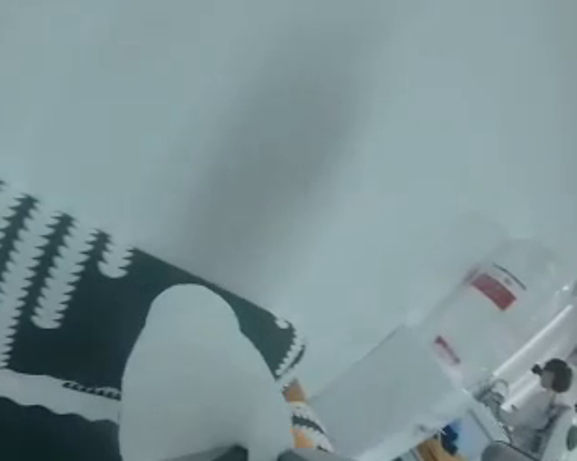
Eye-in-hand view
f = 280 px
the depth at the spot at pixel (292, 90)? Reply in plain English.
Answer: 47.5 cm or so.
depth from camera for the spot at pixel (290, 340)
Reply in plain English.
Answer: It's roughly 64.6 cm from the lens.
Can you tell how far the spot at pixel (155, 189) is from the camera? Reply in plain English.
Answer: Depth: 45.2 cm.
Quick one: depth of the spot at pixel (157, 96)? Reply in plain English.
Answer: 40.3 cm, roughly.
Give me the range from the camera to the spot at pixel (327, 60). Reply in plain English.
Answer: Looks like 47.4 cm.
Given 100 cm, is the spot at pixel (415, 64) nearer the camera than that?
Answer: yes
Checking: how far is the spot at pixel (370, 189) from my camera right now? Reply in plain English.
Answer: The camera is 61.3 cm from the spot at pixel (370, 189).
